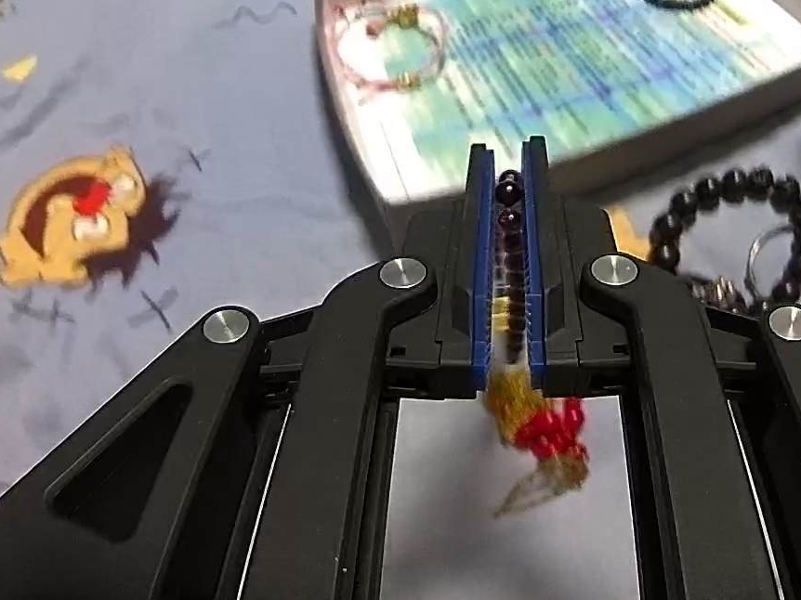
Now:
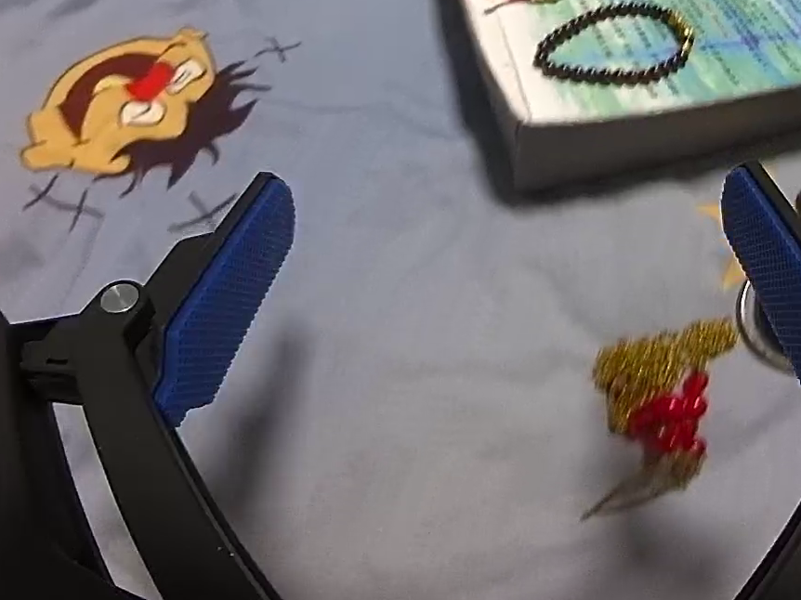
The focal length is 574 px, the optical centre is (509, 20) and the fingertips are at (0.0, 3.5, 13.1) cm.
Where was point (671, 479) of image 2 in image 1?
[566, 479]
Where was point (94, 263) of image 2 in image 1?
[75, 360]
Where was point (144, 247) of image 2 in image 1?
[112, 339]
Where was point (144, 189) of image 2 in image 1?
[103, 292]
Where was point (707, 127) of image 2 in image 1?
[562, 181]
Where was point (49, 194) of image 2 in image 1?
[27, 306]
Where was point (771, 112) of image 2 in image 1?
[622, 158]
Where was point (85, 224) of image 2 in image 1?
[61, 328]
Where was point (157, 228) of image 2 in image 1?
[119, 322]
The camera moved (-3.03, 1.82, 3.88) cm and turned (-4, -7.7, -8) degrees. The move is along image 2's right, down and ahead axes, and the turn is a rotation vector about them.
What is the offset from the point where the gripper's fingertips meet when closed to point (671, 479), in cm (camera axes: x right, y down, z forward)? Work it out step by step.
Same point in image 1: (566, 479)
Lens distortion: too large to triangulate
Estimated depth: about 12.5 cm
Right of the camera: about 4.8 cm
Down from the camera: about 13.7 cm
From the fingertips = (right, down, depth) - fingertips = (4.8, 13.7, 12.5) - (0.0, 3.5, 13.1) = (4.8, 10.2, -0.6) cm
Between the fingers? no
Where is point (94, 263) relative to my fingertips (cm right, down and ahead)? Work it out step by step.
Same point in image 1: (75, 360)
Lens distortion: too large to triangulate
Estimated depth: about 14.3 cm
Right of the camera: about -14.1 cm
Down from the camera: about 8.2 cm
From the fingertips = (right, down, depth) - fingertips = (-14.1, 8.2, 14.3) - (0.0, 3.5, 13.1) = (-14.1, 4.7, 1.2) cm
Between the fingers? no
